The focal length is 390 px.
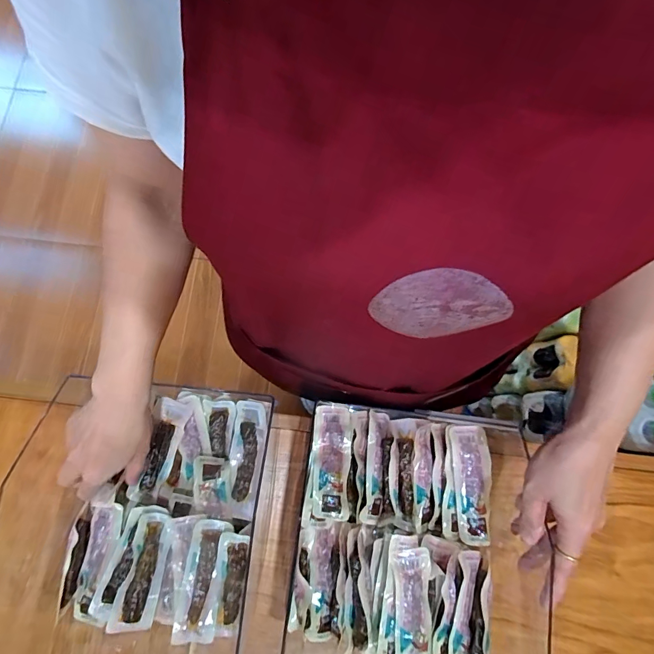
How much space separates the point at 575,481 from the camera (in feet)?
1.03

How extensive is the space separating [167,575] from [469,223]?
0.43 m

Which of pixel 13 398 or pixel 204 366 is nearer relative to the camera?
pixel 13 398

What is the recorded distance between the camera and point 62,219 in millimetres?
1337

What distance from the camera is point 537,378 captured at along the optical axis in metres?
0.86

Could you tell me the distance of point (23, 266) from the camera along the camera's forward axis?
1.29m

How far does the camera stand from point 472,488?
0.42 meters

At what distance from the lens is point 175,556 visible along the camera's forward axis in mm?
388

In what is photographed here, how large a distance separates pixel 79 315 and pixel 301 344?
3.962 feet

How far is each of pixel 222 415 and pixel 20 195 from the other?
143.5 centimetres

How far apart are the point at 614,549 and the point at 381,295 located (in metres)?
0.50

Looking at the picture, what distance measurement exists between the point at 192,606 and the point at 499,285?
0.41 m

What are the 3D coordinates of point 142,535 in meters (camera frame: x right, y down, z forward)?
(-0.187, 0.213, 0.386)

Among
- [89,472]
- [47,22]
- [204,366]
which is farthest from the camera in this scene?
[204,366]

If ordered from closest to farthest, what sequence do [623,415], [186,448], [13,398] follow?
[623,415] < [186,448] < [13,398]

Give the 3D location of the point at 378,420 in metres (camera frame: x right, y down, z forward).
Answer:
(0.061, 0.113, 0.465)

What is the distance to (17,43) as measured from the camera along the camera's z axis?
161.1 centimetres

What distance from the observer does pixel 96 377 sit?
1.132ft

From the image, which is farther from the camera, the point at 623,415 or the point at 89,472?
the point at 89,472

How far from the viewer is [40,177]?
54.36 inches

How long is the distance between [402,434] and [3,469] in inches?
19.22

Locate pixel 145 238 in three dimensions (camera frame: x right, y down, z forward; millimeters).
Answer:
(-155, -75, 334)
